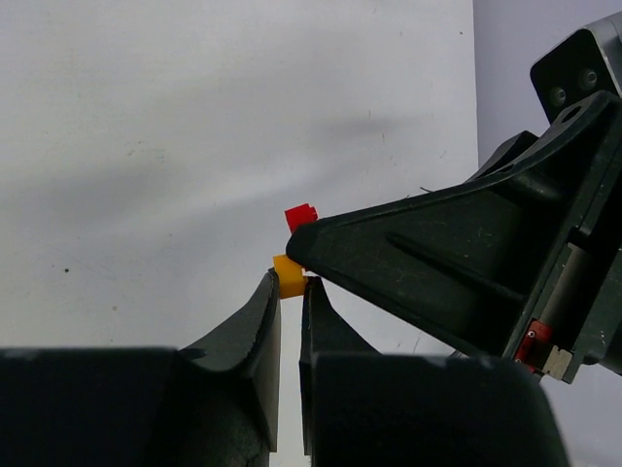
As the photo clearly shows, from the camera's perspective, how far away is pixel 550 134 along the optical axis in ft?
0.423

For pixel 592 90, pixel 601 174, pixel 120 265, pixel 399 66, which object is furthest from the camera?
pixel 399 66

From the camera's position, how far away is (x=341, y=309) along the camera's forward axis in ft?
1.405

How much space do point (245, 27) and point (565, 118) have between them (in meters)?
0.269

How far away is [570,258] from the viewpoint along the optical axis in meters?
0.114

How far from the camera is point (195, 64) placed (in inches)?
11.43

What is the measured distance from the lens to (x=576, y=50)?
16.3 cm

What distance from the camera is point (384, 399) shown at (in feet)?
0.105

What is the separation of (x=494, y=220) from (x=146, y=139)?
0.237m

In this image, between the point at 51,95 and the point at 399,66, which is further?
the point at 399,66

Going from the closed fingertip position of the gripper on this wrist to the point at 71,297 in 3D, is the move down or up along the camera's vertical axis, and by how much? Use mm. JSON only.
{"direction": "down", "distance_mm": 22}

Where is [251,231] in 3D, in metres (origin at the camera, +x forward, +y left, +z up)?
(0.338, 0.052, 0.004)

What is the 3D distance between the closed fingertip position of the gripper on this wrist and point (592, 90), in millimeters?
153

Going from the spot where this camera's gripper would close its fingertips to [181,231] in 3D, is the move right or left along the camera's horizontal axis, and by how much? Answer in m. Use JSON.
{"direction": "left", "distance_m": 0.093}

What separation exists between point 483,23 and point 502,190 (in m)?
0.635

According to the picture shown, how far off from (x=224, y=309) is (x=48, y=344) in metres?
0.128

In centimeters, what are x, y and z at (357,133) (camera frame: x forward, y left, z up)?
(42.2, -5.3, 11.3)

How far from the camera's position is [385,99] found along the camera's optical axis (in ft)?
1.479

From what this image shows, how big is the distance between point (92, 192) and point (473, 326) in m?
0.241

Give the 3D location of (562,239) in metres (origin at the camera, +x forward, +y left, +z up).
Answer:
(0.115, -0.077, -0.001)

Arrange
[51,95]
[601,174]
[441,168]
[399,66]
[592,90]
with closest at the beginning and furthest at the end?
[601,174] < [592,90] < [51,95] < [399,66] < [441,168]

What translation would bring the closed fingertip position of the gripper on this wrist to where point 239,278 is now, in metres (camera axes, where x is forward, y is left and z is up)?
(0.184, 0.055, -0.020)

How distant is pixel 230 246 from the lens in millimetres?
325

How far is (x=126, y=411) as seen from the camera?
0.103ft

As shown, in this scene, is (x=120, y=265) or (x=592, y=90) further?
(x=120, y=265)

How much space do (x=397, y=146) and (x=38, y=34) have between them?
14.57 inches

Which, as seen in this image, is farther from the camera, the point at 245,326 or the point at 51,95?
the point at 51,95
